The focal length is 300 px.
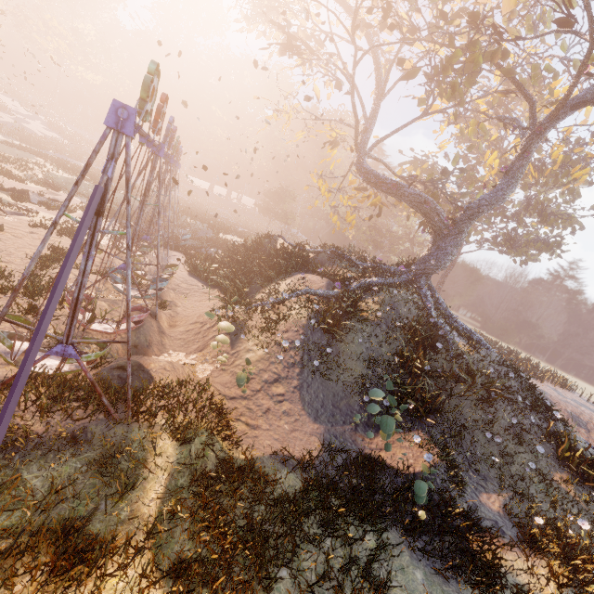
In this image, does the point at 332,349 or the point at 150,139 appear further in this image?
the point at 332,349

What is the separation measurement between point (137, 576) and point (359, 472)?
5907mm

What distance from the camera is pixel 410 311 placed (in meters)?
15.4

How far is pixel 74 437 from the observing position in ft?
19.9

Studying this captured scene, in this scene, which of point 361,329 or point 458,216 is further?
point 458,216

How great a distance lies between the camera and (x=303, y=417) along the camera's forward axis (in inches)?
404

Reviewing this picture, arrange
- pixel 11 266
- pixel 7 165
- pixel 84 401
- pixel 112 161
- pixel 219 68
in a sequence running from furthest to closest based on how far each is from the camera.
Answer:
1. pixel 219 68
2. pixel 7 165
3. pixel 11 266
4. pixel 84 401
5. pixel 112 161

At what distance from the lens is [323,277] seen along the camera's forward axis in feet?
54.7

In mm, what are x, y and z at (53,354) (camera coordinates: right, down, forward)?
(-4675, 1095, 5699)

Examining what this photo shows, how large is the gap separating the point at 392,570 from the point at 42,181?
35.1 meters

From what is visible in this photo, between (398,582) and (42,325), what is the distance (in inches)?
312

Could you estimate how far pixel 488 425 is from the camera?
11062 millimetres

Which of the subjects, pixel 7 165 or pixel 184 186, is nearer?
pixel 7 165

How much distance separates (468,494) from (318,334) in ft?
23.9

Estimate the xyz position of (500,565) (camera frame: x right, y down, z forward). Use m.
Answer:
(4.73, 6.24, 6.90)

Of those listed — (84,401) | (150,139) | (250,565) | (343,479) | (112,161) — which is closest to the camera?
(112,161)

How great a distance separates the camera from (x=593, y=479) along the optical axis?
1024cm

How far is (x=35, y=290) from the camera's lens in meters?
9.70

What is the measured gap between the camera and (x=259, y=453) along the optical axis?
8.36 meters

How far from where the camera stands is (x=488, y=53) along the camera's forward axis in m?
14.6

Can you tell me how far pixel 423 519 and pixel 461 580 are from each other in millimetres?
1172

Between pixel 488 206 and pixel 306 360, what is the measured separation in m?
13.5

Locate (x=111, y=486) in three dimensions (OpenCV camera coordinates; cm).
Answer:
(-359, 368, 577)
